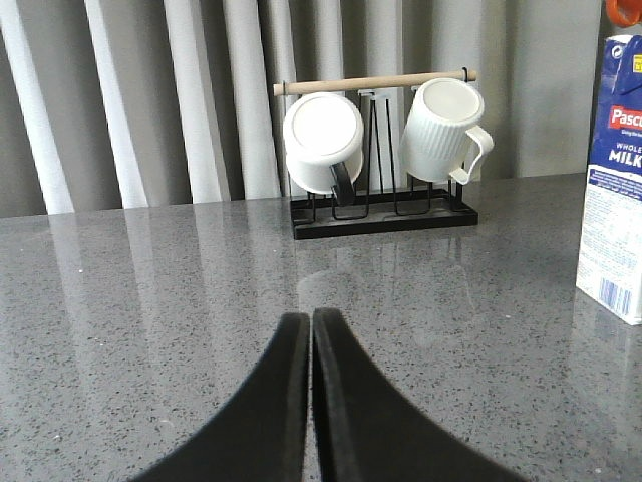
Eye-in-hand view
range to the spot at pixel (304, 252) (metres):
0.545
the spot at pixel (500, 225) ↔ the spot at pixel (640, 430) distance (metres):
0.345
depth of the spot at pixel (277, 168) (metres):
0.776
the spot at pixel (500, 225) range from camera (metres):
0.591
